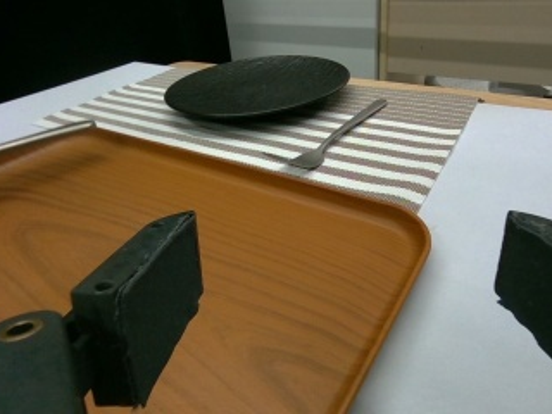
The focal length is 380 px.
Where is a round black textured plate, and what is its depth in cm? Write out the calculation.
Position in the image: (256, 87)
Edges: (164, 98), (349, 75)
Apparent span = √((349 − 164)² + (98 − 75)²) = 186 px
Physical span ≈ 20.4 cm
Distance from the camera = focal length × physical span ÷ apparent span = 380 × 20.4 ÷ 186 = 41.7 cm
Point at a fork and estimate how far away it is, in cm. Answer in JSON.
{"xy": [311, 159], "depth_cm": 30.8}
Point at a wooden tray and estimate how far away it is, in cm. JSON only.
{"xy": [314, 250], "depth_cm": 21.7}
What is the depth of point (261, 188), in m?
0.273
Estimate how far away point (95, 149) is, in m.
0.354
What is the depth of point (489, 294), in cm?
18.5
